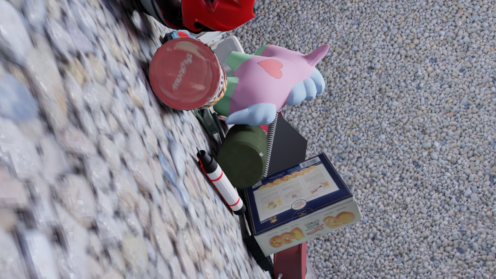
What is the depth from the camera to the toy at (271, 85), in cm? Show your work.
Opposite edges: (214, 108), (328, 45)
True size across the line of sight ≈ 21.6 cm
Apparent size = √((328 - 214)² + (108 - 45)²) = 130 px
Focal length ≈ 400 px
Distance from the camera = focal length × true size / apparent size = 400 × 21.6 / 130 = 66.5 cm
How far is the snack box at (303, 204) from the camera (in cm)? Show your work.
Opposite edges: (253, 236), (352, 194)
True size across the line of sight ≈ 15.9 cm
Apparent size = √((352 - 253)² + (236 - 194)²) = 108 px
Distance from the camera = focal length × true size / apparent size = 400 × 15.9 / 108 = 58.9 cm
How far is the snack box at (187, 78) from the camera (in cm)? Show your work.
Opposite edges: (148, 77), (226, 77)
True size across the line of sight ≈ 8.8 cm
Apparent size = 226 - 148 = 78 px
Distance from the camera = focal length × true size / apparent size = 400 × 8.8 / 78 = 45.1 cm
